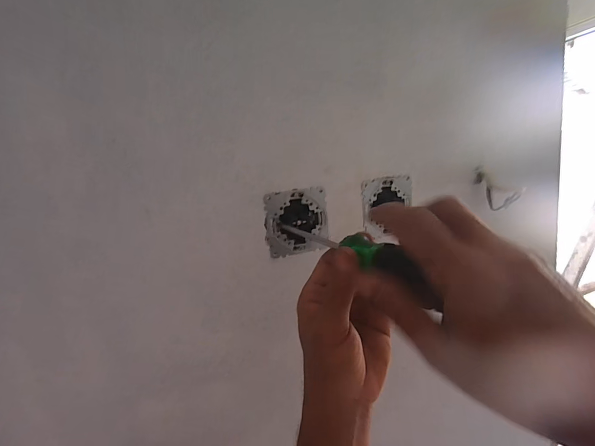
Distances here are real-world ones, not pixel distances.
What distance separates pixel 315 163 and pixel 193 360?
0.247 m

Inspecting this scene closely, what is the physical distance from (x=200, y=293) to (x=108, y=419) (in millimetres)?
150

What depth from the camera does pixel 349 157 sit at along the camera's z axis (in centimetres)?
36.0

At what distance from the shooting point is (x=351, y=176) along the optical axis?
1.194 ft

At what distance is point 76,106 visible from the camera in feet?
0.888

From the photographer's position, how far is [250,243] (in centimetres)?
33.3

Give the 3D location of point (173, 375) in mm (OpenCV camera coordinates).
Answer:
(-128, 157, 326)

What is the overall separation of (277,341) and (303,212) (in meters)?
0.143

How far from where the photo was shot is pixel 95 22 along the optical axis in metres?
0.269

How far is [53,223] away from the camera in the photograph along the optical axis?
0.275 meters

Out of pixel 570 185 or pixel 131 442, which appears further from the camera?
pixel 570 185

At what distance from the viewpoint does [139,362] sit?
314 mm

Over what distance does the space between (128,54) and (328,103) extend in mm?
194

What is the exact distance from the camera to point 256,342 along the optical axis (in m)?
0.341

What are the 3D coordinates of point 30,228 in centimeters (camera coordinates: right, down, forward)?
(-22.6, 0.5, 26.8)

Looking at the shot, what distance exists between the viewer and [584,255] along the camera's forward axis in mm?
881

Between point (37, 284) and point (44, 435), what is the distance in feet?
0.482

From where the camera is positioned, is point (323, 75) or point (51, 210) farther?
point (323, 75)

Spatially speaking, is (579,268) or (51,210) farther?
(579,268)

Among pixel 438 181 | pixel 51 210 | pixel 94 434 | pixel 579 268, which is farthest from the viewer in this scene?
pixel 579 268

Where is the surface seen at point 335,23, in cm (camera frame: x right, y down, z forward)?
(3.9, -20.8, 32.9)

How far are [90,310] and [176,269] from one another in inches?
3.27

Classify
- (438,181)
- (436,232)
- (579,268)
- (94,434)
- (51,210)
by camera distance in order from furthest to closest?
(579,268) > (438,181) > (94,434) > (51,210) > (436,232)
